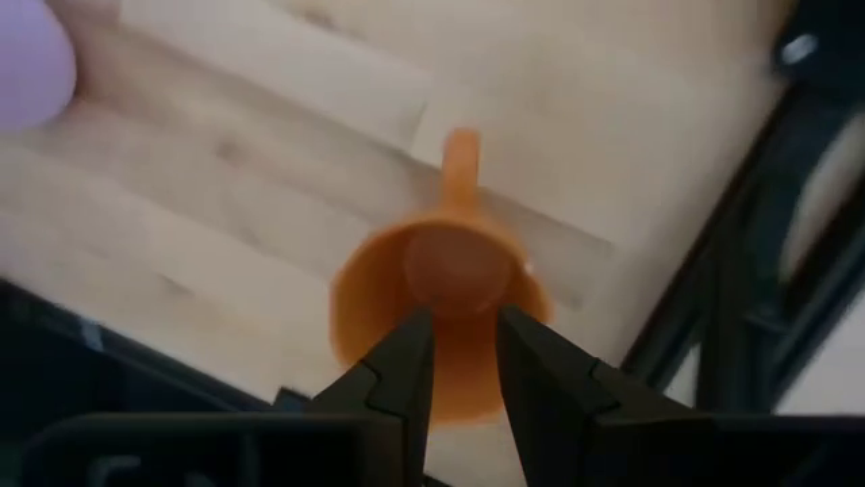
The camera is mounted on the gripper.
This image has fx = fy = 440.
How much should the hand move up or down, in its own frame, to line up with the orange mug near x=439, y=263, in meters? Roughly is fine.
The gripper's vertical error to the orange mug near x=439, y=263, expressed in its own frame, is 0.04 metres down.

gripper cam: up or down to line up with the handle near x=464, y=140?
The gripper, to aim squarely at the handle near x=464, y=140, must move in the image up.

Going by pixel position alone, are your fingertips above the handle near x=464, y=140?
No.

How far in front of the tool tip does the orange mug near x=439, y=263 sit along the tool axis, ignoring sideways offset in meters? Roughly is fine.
The along-axis distance from the fingertips to the orange mug near x=439, y=263 works out to 0.14 metres.

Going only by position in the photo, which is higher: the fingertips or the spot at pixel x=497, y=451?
In the photo, the fingertips appear higher than the spot at pixel x=497, y=451.

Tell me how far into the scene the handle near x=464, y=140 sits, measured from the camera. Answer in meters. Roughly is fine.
The handle near x=464, y=140 lies at roughly 0.24 metres from the camera.

